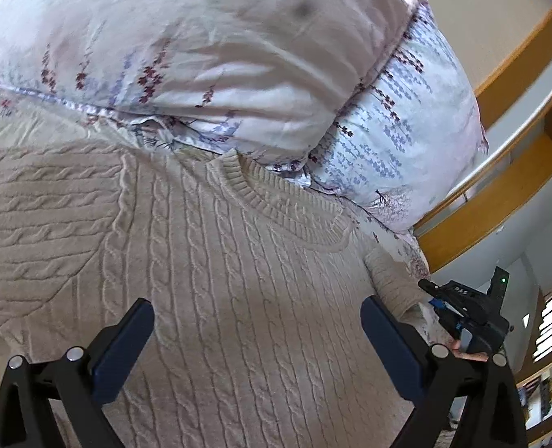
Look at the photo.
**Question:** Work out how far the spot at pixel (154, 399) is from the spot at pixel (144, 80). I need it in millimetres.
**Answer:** Straight line: 228 millimetres.

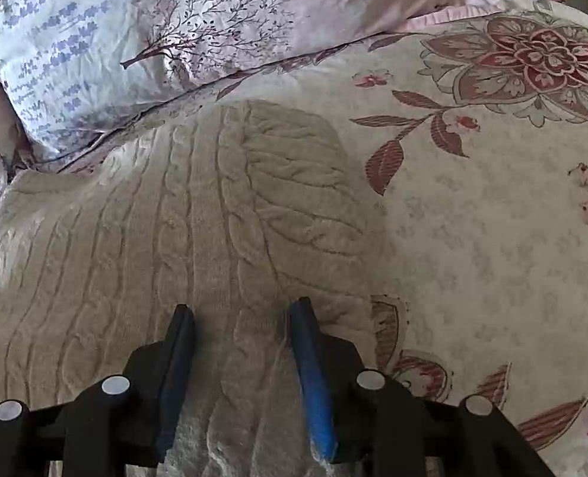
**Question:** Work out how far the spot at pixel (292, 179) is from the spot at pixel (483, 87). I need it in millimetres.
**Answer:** Straight line: 149 millimetres.

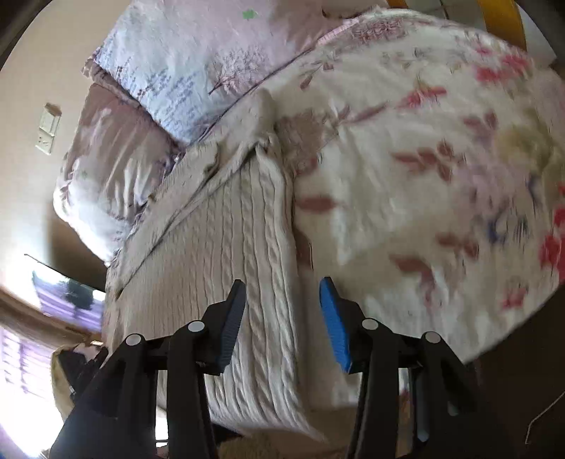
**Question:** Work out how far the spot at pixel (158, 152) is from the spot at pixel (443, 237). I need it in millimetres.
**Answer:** Straight line: 512 millimetres.

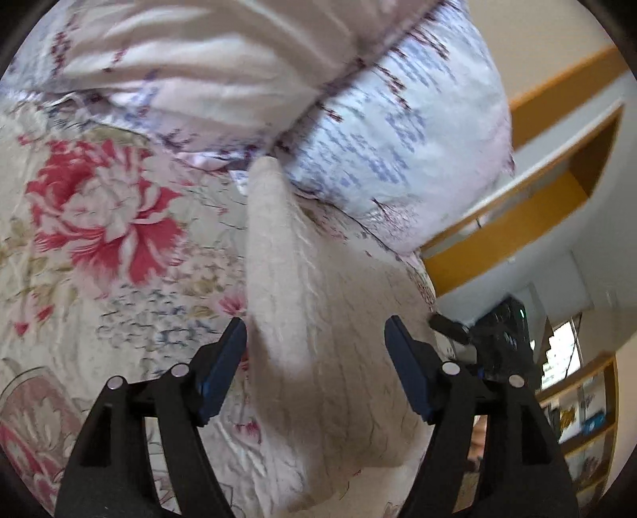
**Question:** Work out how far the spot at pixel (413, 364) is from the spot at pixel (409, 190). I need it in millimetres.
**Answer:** Straight line: 299 millimetres.

